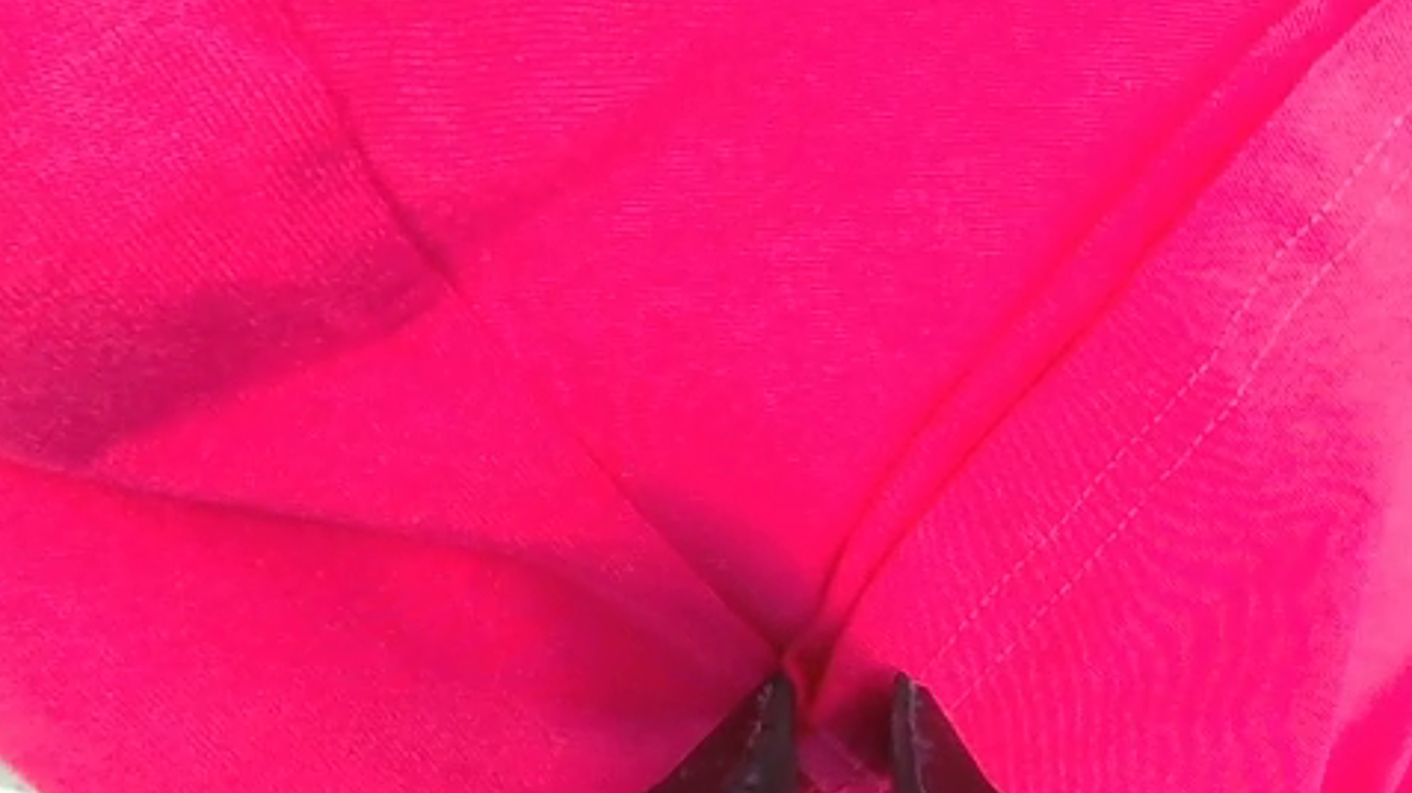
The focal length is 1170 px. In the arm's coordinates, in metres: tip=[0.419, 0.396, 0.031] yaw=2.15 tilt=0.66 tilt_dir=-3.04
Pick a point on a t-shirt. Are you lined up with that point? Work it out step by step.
T-shirt: pixel (1197, 312)
Going straight down, the gripper lands at: (840, 710)
Error right in the picture: about 0.047 m
Error up in the picture: about 0.050 m
Picture right, in the arm's axes = (cos(yaw), sin(yaw)) = (cos(2.15), sin(2.15)) = (-0.547, 0.837)
Picture up, in the arm's axes = (-sin(yaw), cos(yaw)) = (-0.837, -0.547)
Move = error right * picture right + error up * picture up = 0.047 * (-0.547, 0.837) + 0.050 * (-0.837, -0.547) = (-0.068, 0.012) m
Target = tip + move = (0.419, 0.396) + (-0.068, 0.012) = (0.351, 0.408) m
Length of the move = sqrt((-0.068)^2 + 0.012^2) = 0.069 m
Lined up (within 0.02 m)? 0.069 >= 0.02, so no
